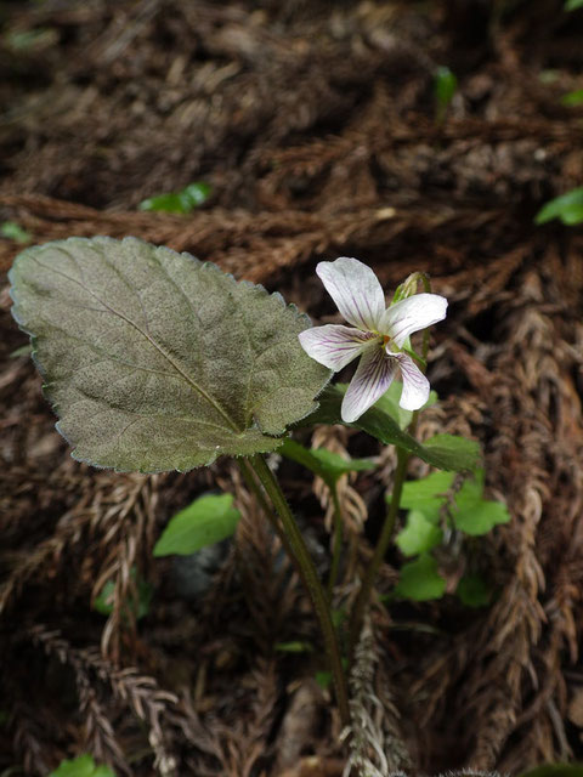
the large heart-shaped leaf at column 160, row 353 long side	56 millimeters
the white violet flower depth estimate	168 millimeters
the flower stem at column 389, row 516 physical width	2 millimeters
